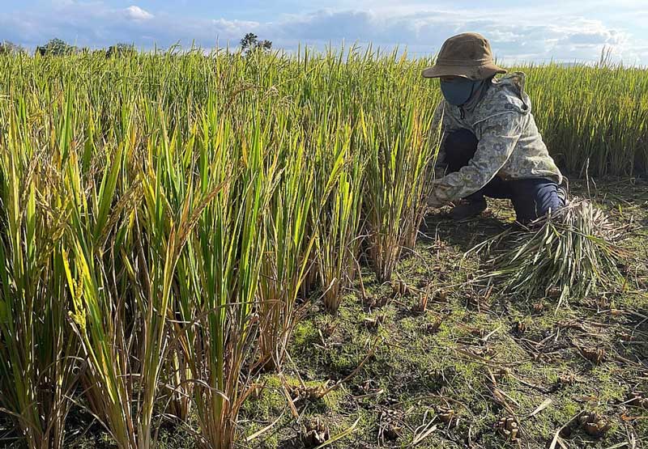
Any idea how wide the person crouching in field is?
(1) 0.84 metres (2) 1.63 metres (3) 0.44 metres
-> (3)
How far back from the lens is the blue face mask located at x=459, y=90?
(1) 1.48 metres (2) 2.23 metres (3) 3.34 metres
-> (3)
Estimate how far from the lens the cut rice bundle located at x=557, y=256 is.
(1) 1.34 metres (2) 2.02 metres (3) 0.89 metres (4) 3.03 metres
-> (4)
